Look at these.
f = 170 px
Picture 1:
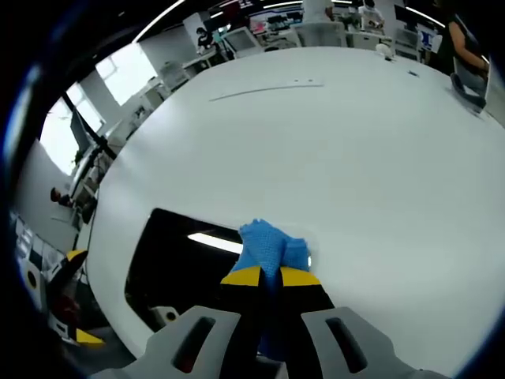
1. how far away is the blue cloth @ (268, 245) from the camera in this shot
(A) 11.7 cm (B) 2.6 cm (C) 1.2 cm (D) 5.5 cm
A
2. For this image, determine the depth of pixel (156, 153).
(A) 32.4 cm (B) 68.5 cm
A
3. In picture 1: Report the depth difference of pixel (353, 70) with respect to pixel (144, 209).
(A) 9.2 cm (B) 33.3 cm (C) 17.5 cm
A
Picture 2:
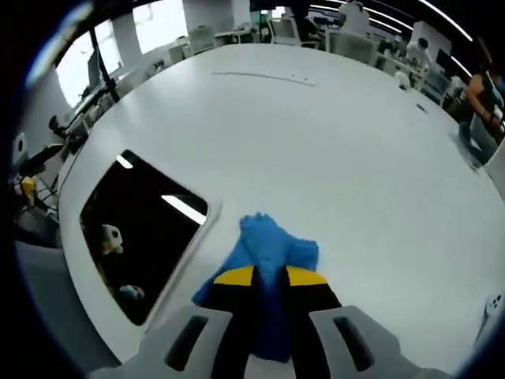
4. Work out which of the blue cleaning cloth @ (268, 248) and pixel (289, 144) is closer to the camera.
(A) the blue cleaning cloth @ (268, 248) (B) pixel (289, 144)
A
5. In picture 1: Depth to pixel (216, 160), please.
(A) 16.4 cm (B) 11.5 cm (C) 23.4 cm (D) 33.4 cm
C
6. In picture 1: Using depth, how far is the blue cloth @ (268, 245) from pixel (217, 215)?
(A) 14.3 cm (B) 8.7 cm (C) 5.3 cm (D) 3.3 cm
B
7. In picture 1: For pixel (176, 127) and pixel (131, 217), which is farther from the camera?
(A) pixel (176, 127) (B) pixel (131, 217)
A
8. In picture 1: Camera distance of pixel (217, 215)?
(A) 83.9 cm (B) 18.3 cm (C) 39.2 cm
B
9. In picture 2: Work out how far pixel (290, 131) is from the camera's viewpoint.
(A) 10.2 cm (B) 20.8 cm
B
